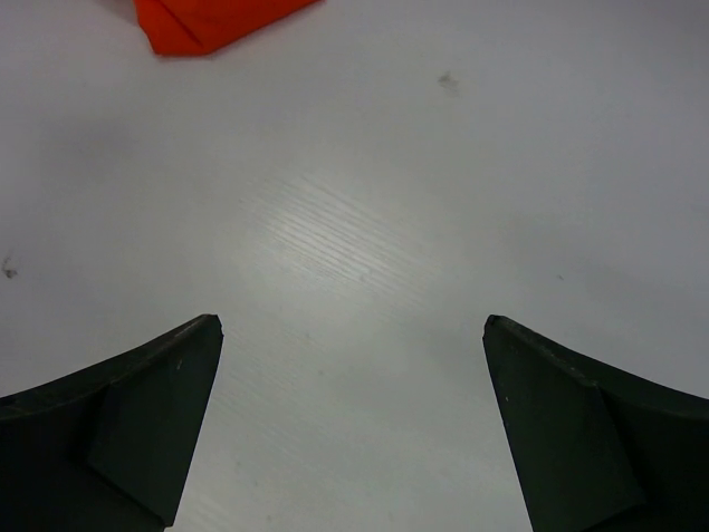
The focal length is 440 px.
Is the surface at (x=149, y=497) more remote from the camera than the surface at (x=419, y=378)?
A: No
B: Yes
A
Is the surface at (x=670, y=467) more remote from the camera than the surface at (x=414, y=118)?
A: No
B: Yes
A
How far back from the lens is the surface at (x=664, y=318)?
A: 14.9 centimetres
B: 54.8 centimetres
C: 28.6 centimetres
C
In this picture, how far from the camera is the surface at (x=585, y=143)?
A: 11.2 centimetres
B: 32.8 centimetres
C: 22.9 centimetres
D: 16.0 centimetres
B
